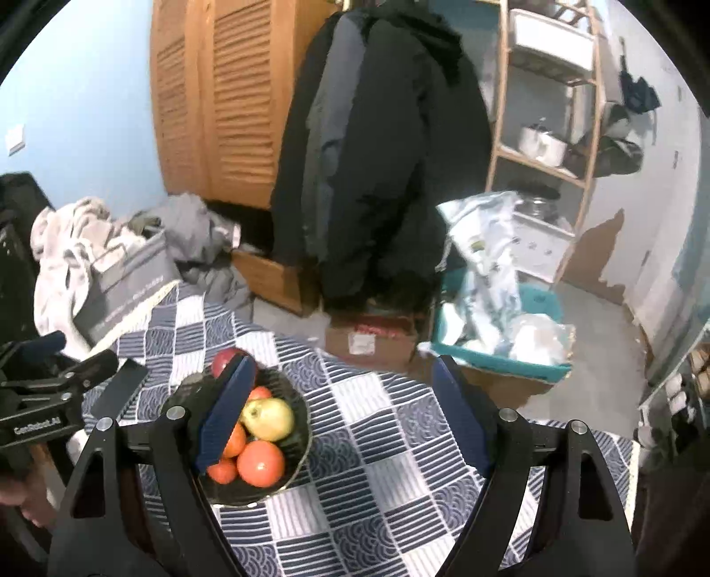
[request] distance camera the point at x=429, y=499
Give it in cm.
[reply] 28.2
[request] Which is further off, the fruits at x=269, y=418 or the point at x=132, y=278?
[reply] point at x=132, y=278
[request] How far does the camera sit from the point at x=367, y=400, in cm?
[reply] 39.4
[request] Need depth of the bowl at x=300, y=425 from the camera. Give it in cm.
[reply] 35.4
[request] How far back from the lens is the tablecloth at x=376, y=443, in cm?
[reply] 33.9
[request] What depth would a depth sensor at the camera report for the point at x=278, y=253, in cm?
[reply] 74.9
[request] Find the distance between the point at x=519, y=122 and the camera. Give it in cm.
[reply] 67.9
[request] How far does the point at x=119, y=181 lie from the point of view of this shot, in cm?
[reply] 80.5
